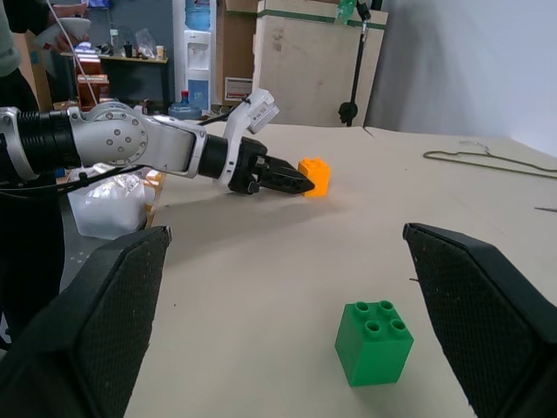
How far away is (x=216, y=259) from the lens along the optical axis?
312mm

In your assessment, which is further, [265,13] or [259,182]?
[265,13]

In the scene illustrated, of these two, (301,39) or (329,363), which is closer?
(329,363)

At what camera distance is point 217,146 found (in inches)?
14.94

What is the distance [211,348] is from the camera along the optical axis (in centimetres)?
22.5

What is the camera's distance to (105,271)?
0.069 meters

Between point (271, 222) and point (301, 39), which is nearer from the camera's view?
point (271, 222)

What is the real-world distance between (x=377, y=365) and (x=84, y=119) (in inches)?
12.64

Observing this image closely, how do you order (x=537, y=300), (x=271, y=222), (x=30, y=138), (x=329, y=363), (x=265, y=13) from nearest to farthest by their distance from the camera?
(x=537, y=300), (x=329, y=363), (x=30, y=138), (x=271, y=222), (x=265, y=13)

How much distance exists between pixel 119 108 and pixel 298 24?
1.040m

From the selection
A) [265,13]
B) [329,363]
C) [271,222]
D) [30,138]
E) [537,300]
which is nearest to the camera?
[537,300]

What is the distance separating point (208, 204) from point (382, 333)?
255mm

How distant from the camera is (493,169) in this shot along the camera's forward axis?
632 millimetres

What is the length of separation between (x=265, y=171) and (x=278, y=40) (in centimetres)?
96.0

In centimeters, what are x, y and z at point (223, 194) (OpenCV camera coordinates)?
(-6.1, -1.7, 42.9)

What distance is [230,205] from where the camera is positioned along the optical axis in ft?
1.329

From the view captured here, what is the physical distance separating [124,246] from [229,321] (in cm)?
18.4

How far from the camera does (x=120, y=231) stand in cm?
153.7

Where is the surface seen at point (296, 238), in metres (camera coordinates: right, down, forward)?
(0.025, 0.031, 0.356)

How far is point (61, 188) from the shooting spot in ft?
1.121

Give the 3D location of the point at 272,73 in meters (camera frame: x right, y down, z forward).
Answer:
(0.002, -0.490, 1.247)

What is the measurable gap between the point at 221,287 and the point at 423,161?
0.497 metres

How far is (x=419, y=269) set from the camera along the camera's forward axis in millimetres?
96
